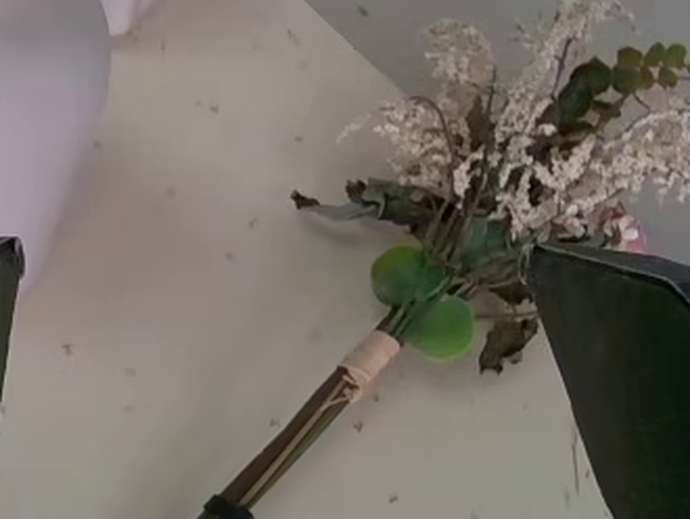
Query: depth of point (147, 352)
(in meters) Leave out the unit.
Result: 0.297
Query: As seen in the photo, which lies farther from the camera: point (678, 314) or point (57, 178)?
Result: point (57, 178)
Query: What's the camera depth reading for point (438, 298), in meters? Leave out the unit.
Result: 0.312
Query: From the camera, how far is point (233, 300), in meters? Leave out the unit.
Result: 0.327
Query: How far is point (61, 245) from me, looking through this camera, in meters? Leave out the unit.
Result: 0.297
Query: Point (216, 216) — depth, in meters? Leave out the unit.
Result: 0.341
